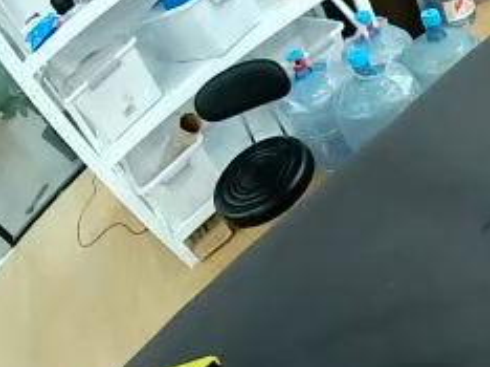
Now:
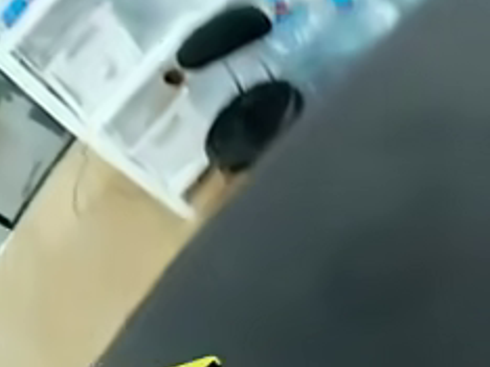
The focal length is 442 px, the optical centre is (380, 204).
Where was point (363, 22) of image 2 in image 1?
[379, 88]
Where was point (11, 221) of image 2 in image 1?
[13, 237]
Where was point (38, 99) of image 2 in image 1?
[55, 124]
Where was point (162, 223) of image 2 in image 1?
[164, 266]
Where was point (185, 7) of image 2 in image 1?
[208, 53]
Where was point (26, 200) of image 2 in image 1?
[30, 219]
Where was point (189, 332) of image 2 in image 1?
out of view
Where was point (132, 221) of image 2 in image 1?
[135, 257]
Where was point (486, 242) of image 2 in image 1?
[475, 331]
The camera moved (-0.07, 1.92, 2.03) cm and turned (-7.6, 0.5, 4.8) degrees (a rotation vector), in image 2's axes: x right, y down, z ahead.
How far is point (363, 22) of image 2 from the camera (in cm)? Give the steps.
In image 1: (379, 88)
Lens distortion: too large to triangulate
Depth ≈ 118.0 cm
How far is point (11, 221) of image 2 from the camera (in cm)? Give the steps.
In image 1: (13, 237)
Lens distortion: too large to triangulate
Depth ≈ 247.0 cm
